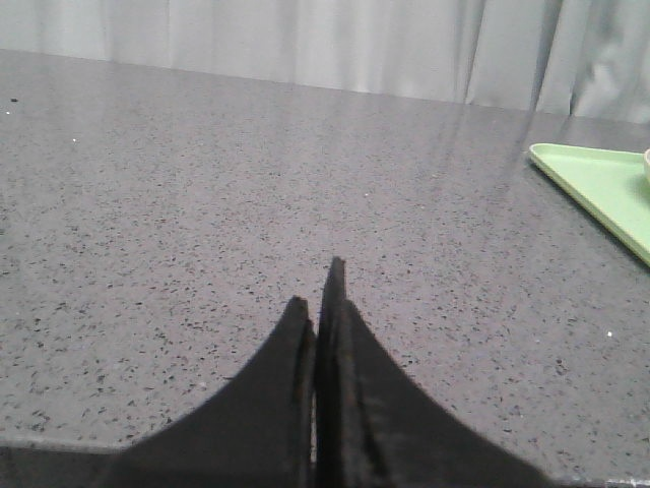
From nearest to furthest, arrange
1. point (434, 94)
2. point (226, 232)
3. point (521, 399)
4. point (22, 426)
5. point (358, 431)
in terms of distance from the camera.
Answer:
point (358, 431) < point (22, 426) < point (521, 399) < point (226, 232) < point (434, 94)

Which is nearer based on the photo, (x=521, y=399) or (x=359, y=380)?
(x=359, y=380)

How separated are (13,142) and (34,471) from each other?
0.32m

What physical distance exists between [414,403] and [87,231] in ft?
0.89

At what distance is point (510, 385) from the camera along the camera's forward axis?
8.63 inches

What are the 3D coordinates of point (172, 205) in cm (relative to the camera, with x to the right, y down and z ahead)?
(-10.4, -1.1, 33.8)

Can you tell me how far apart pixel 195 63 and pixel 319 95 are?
0.19m

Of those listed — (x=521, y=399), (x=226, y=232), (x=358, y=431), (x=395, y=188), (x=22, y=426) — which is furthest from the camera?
(x=395, y=188)

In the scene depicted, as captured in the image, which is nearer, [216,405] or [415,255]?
[216,405]

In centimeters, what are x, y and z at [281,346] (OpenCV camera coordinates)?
(-0.8, 2.4, 9.6)

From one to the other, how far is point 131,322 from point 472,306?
0.17 metres

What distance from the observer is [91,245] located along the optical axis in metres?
0.28

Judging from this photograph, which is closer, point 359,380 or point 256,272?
point 359,380

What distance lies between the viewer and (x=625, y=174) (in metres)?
0.51

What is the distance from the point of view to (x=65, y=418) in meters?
0.18

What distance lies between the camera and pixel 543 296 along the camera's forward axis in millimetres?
288

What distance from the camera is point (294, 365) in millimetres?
88

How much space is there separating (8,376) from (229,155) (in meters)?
0.28

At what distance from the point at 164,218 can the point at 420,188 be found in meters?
0.21

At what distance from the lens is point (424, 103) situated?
734 millimetres

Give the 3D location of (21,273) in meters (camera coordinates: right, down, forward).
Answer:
(-0.152, 0.026, 0.252)

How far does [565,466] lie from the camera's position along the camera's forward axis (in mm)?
185

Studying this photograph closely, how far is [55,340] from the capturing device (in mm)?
214
